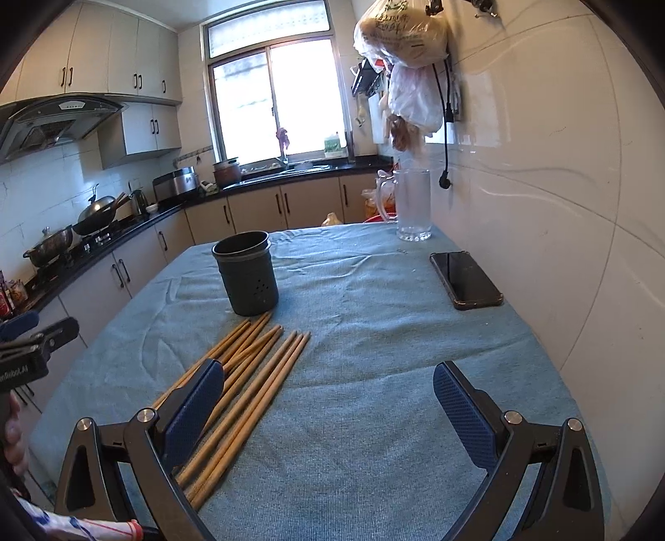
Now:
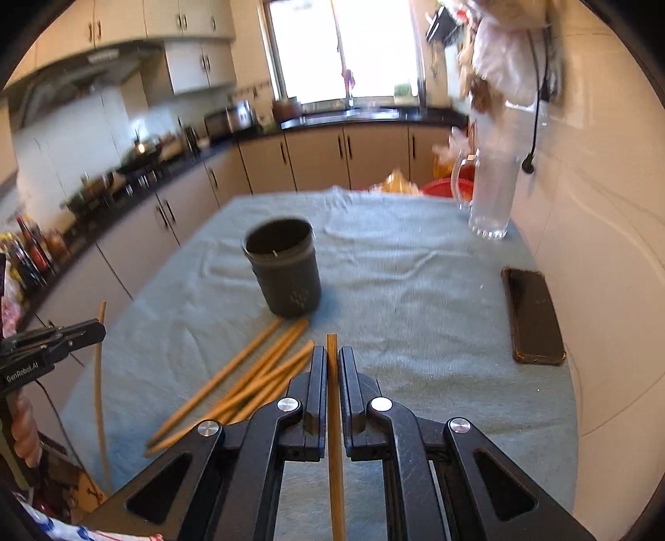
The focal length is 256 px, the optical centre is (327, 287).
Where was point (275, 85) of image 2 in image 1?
[216, 149]
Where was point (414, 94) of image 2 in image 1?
[342, 146]
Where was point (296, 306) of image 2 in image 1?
[260, 302]
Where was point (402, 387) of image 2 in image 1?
[362, 342]
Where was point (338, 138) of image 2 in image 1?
[275, 195]
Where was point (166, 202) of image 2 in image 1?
[121, 261]
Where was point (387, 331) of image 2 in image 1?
[340, 309]
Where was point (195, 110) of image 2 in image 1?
[144, 176]
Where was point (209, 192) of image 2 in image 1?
[159, 253]
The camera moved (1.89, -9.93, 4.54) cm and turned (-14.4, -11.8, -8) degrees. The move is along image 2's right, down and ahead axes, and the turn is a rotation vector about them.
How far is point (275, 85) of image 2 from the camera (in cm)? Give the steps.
Same point in image 1: (216, 149)
Lens distortion: too large to triangulate
Depth by eye ≈ 155.0 cm
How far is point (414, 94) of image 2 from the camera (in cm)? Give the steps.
Same point in image 1: (342, 146)
Lens distortion: too large to triangulate
Depth by eye ≈ 137.8 cm
